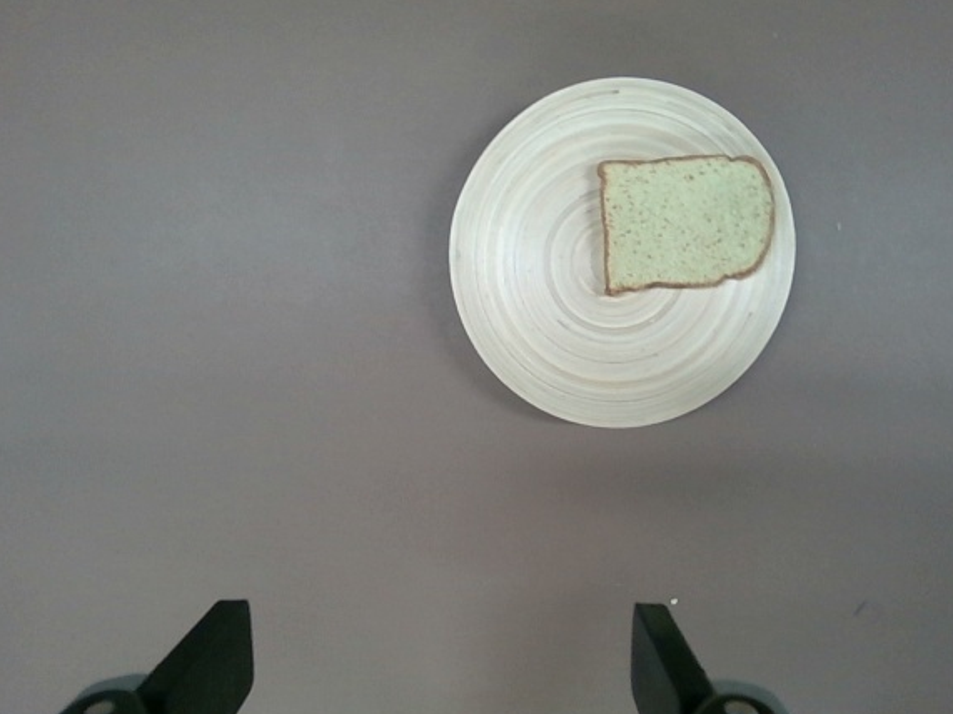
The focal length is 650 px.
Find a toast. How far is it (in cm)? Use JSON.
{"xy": [685, 224], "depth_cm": 56.6}
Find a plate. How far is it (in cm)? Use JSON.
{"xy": [561, 309], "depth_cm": 60.5}
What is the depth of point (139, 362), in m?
0.64
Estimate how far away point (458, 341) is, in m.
0.63
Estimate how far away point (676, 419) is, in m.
0.63
